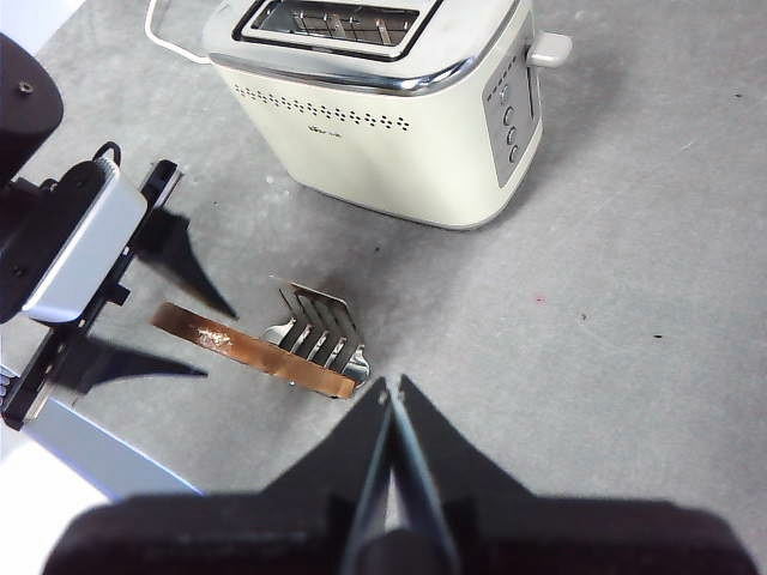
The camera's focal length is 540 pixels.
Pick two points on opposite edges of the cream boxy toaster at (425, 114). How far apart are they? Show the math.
Real span ≈ 25.1 cm
Opposite edges: (248, 114), (541, 114)
Span in pixels = 541 − 248 = 293 px
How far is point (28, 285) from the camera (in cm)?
23.5
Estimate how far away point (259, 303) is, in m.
0.525
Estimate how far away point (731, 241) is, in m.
0.419
